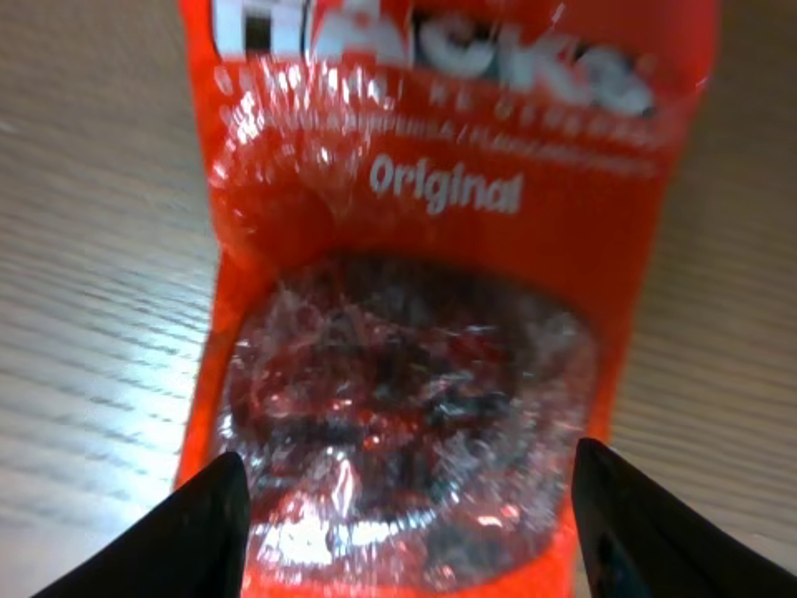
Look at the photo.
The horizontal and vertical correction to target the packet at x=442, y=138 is 8 mm right and 57 mm up.
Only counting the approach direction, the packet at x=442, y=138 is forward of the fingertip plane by 29 mm.
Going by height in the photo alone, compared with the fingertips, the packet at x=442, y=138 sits higher.
